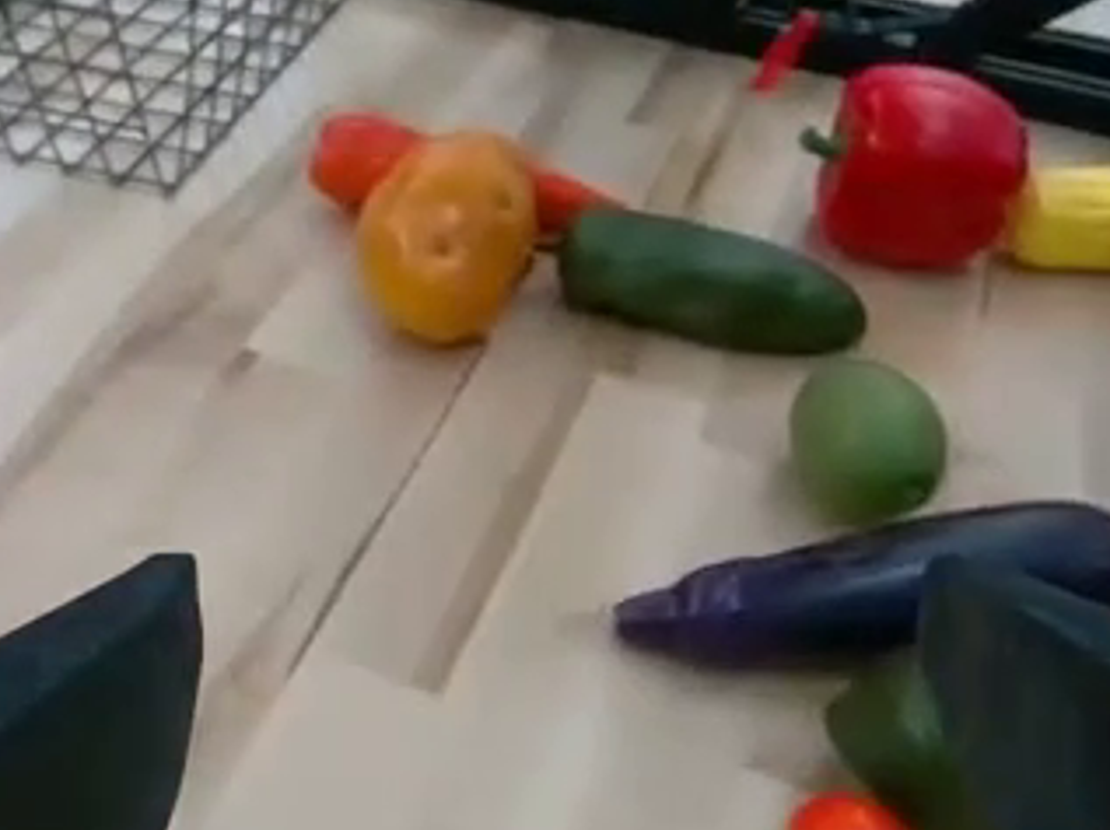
[request] If the robot visits the orange tomato at column 449, row 222 first and then the green cucumber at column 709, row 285, which way does it travel between them, right or left?
(1) left
(2) right
[reply] 2
[request] In a pixel editor, which arrow, left or right, would you hold to drag a marker placed on the green cucumber over to the orange tomato at column 449, row 222?
(1) left
(2) right
[reply] 1
